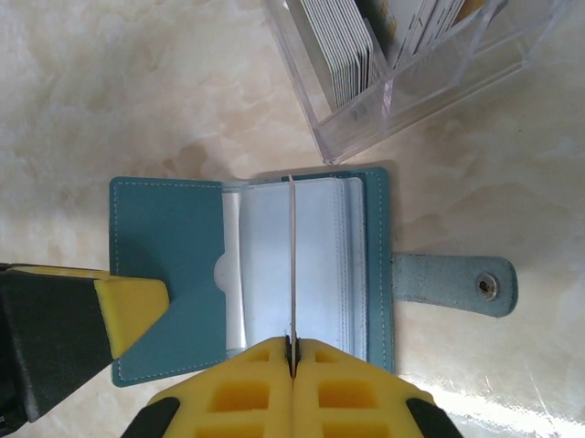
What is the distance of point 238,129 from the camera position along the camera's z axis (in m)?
0.213

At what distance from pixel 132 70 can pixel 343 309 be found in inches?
8.90

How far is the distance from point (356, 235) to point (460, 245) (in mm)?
46

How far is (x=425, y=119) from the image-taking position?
0.161 metres

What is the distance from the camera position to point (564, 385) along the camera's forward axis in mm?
137

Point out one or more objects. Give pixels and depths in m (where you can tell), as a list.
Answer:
- card (293, 255)
- sleeves (320, 265): 0.182 m

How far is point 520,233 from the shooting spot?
0.471 ft

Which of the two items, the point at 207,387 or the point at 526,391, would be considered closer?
the point at 207,387

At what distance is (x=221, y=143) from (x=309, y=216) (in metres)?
0.079

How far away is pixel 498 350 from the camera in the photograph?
5.84 inches

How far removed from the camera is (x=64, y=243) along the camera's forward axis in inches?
12.28

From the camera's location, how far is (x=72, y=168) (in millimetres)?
303

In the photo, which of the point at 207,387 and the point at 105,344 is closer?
the point at 207,387

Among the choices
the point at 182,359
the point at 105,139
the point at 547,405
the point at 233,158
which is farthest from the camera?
the point at 105,139

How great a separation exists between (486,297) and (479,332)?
0.016 meters

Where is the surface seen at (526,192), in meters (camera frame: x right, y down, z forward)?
(0.093, -0.012, 0.142)

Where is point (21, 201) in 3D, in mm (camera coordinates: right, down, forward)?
(-266, -21, 348)

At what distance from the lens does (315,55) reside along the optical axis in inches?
7.36
